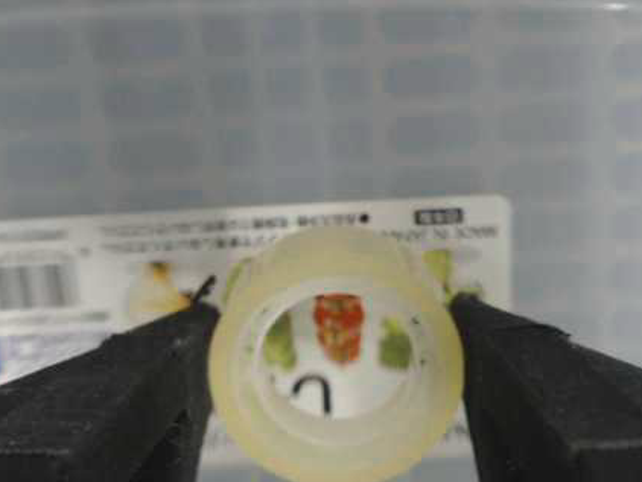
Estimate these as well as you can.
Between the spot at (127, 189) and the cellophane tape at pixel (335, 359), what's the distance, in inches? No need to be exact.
2in
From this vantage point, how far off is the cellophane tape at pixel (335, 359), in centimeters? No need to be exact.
19cm
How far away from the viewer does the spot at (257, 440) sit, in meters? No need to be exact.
0.16m
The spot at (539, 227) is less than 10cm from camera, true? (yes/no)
No
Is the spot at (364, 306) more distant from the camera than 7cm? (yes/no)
Yes
